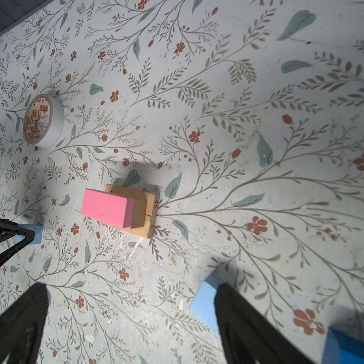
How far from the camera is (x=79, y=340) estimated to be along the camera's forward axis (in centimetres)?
26.3

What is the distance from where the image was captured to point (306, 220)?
205 millimetres

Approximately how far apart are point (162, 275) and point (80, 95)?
11.50 inches

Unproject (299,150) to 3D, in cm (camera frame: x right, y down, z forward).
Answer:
(10.0, -2.6, 21.3)

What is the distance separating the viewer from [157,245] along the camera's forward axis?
0.244 meters

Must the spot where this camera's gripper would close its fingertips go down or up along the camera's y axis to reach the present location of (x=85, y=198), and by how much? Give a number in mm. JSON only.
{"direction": "up", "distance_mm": 30}

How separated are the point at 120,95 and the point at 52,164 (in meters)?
0.171

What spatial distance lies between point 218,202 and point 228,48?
0.161 m

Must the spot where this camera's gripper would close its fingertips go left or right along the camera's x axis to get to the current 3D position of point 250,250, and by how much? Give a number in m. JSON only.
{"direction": "right", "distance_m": 0.085}

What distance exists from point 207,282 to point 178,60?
24.0 centimetres

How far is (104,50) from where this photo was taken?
30.9 centimetres

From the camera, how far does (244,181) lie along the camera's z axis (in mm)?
223

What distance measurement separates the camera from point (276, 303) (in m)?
0.205

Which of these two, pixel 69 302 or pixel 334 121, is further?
pixel 69 302

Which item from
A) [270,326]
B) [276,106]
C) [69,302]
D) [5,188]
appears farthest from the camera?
[5,188]

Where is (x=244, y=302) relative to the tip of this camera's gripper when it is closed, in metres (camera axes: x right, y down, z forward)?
(0.047, -0.005, -0.005)

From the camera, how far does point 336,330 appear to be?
191 millimetres

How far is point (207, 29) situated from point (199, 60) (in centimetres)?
3.6

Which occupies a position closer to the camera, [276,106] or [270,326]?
[270,326]

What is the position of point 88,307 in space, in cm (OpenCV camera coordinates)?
(-12.9, 16.4, 26.5)

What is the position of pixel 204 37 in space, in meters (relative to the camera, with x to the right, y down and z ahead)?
(0.024, -0.162, 0.255)

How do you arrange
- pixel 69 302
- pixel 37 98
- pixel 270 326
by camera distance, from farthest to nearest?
pixel 37 98 > pixel 69 302 > pixel 270 326

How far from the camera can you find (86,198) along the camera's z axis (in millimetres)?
214

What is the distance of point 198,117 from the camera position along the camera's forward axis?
0.246 metres

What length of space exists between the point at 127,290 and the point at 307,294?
180 millimetres

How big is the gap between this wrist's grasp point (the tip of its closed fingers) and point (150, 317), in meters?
0.175

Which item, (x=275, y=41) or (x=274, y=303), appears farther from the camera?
(x=275, y=41)
